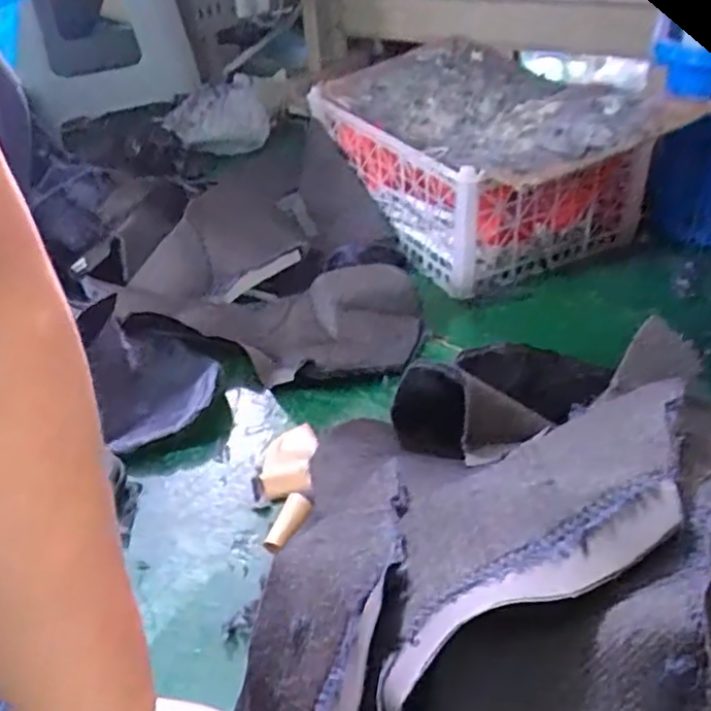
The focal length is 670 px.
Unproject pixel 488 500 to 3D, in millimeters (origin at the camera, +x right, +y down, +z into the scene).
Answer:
(76, 83, 390)

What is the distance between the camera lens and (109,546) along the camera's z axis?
0.270 metres

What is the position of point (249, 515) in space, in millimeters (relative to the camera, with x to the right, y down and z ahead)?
(-98, 148, 624)

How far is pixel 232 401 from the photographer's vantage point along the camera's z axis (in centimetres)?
76.5

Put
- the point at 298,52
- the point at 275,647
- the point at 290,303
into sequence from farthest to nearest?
1. the point at 298,52
2. the point at 290,303
3. the point at 275,647

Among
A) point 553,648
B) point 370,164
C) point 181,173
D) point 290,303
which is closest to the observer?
point 553,648

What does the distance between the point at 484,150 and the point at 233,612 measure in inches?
25.51

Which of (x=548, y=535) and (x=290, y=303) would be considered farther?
(x=290, y=303)

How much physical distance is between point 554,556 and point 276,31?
2.000 meters

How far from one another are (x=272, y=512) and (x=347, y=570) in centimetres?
25.4

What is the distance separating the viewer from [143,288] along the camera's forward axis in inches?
36.28

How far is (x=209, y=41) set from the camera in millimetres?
1925

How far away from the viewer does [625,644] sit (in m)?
0.297

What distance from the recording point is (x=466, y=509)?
15.55 inches

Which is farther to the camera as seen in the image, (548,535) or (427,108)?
(427,108)

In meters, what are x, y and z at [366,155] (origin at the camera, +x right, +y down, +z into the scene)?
(0.016, -0.302, 1.006)

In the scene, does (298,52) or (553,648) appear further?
(298,52)

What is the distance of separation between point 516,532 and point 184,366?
52.2cm

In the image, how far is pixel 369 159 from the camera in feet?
3.283

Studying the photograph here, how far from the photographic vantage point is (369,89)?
112.5cm

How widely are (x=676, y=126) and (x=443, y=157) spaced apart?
0.946ft

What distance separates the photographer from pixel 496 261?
90.4 cm

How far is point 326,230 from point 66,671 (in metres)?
0.894
